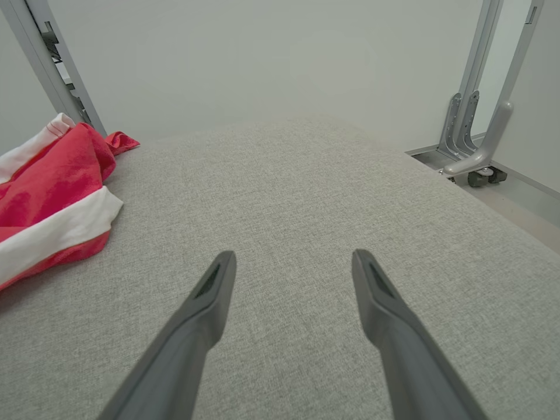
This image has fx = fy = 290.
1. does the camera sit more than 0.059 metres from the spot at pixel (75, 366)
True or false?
true
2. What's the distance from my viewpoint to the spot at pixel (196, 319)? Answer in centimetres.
7.5 centimetres or so.
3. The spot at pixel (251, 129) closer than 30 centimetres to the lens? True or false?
false
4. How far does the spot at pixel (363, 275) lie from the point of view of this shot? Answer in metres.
Its depth is about 0.090 metres.
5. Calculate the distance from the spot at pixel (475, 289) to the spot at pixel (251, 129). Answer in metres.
approx 0.331 metres
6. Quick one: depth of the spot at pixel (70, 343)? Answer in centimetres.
15.6 centimetres or so.
